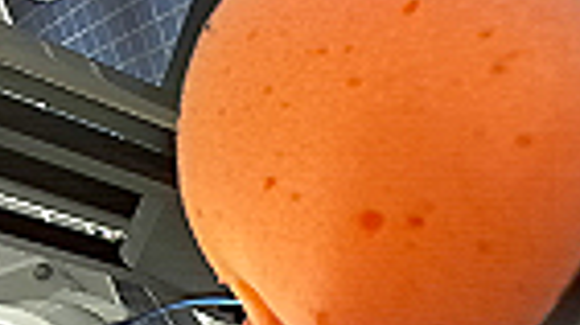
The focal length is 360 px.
pixel (117, 232) range from camera: 27.5 centimetres
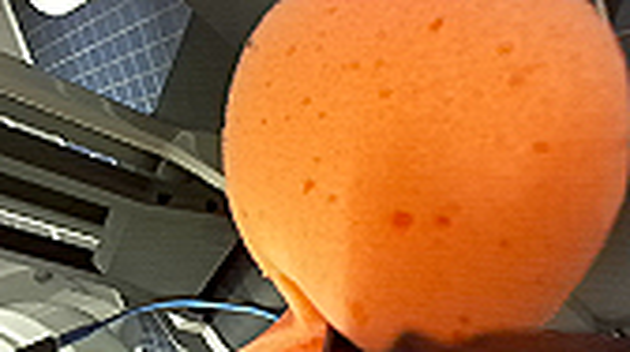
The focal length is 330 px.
pixel (129, 192) range from camera: 20.9 centimetres
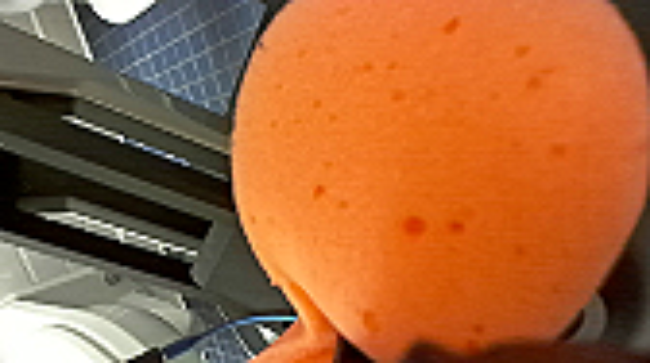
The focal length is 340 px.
pixel (40, 299) range from camera: 86.9 centimetres
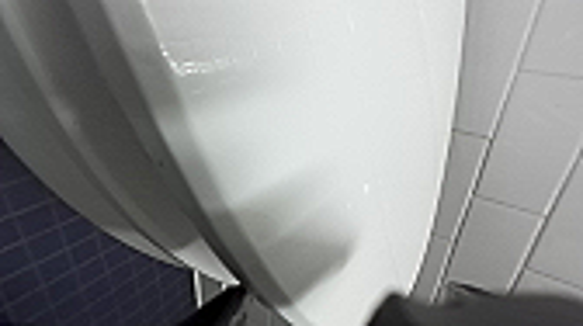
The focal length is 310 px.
pixel (508, 22) range from camera: 33.2 centimetres
